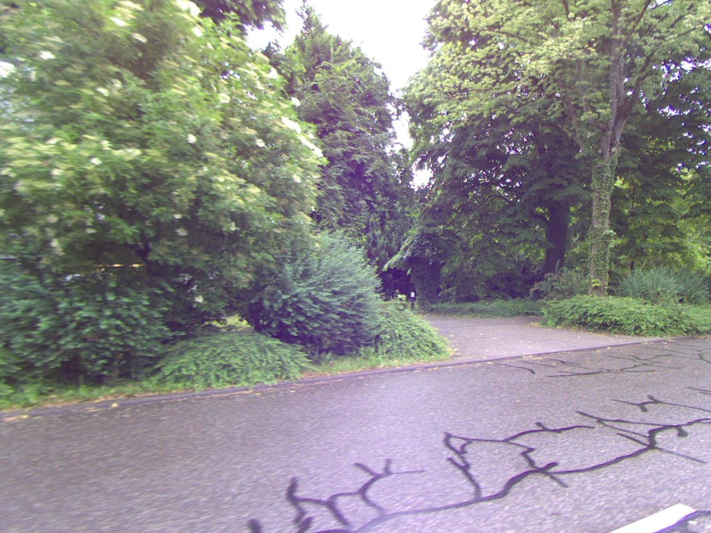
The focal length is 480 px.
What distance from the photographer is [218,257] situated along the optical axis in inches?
277

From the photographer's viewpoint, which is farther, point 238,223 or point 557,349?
point 557,349

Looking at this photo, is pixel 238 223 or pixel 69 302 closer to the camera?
pixel 69 302

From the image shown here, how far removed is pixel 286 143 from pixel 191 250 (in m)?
1.92

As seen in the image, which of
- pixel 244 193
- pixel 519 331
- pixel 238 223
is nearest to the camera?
pixel 244 193

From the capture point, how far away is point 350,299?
26.5 ft

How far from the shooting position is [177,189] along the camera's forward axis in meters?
5.60

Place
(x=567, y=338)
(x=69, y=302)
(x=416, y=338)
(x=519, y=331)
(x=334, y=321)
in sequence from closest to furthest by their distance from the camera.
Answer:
(x=69, y=302) < (x=334, y=321) < (x=416, y=338) < (x=567, y=338) < (x=519, y=331)

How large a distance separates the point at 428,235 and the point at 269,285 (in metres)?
12.8

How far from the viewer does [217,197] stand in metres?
6.02

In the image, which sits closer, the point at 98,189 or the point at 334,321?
the point at 98,189

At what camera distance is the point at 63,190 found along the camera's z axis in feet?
16.7

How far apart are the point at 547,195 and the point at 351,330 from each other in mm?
11320

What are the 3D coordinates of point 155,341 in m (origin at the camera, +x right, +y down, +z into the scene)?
(-2.99, 1.08, 7.32)

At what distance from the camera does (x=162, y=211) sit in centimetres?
574

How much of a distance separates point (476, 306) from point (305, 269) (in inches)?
406

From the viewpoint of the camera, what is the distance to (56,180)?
498 centimetres

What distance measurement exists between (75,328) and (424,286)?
50.0ft

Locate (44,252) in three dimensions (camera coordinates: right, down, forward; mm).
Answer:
(-3482, -146, 5494)

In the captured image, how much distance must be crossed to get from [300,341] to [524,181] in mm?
12042

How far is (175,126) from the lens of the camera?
5710mm

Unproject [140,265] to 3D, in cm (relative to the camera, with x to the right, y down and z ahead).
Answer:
(-296, -1, 672)

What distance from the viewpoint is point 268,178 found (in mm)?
7890
